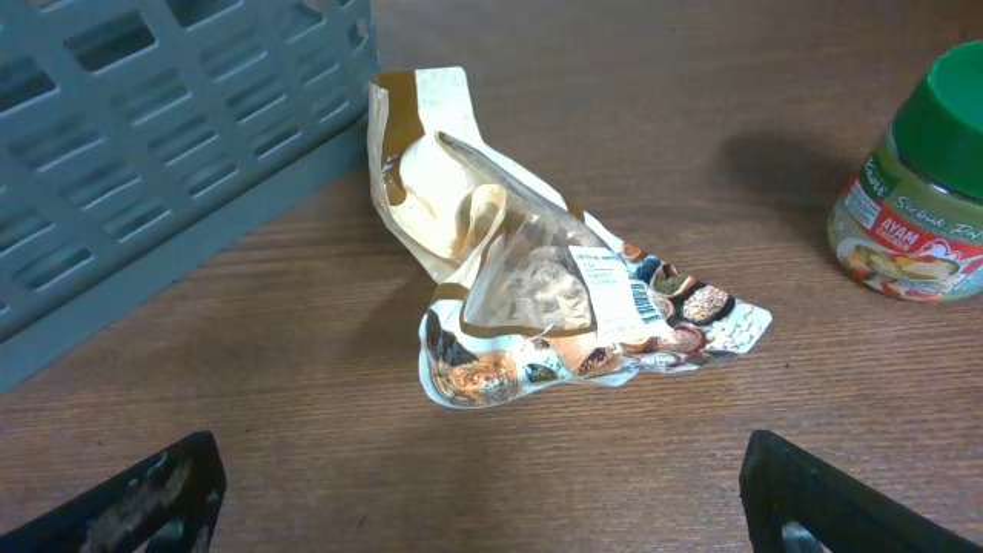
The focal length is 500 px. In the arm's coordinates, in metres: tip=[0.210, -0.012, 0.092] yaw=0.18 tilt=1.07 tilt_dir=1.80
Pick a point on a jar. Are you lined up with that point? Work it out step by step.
Jar: at (906, 220)
Where the gripper would land if lowered vertically: (515, 543)
Offset right in the picture ≈ 0.158 m
Offset up in the picture ≈ 0.104 m
Picture right, in the arm's axes = (cos(yaw), sin(yaw)) = (cos(0.18), sin(0.18)) = (0.984, 0.179)
Picture up, in the arm's axes = (-sin(yaw), cos(yaw)) = (-0.179, 0.984)
Move = offset right · picture right + offset up · picture up = 0.158 · (0.984, 0.179) + 0.104 · (-0.179, 0.984) = (0.137, 0.131) m
New position = tip + move = (0.210, -0.012) + (0.137, 0.131) = (0.347, 0.119) m
Distance to move = √(0.137² + 0.131²) = 0.190 m
Lined up (within 0.02 m)? 0.190 ≥ 0.02, so no
